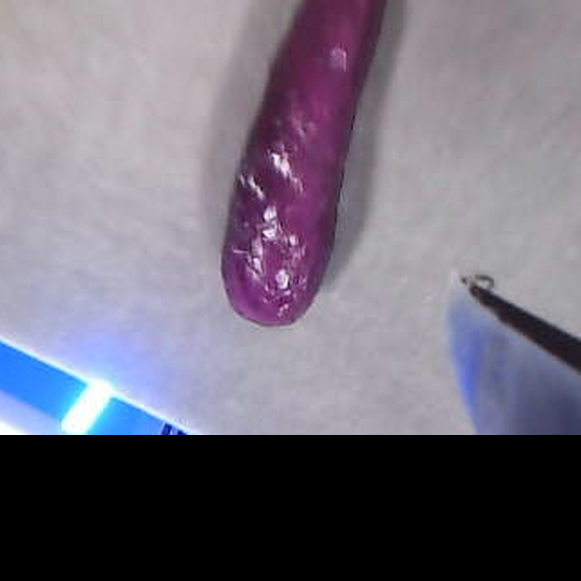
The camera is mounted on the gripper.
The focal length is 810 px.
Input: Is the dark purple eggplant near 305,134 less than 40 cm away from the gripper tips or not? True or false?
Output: true
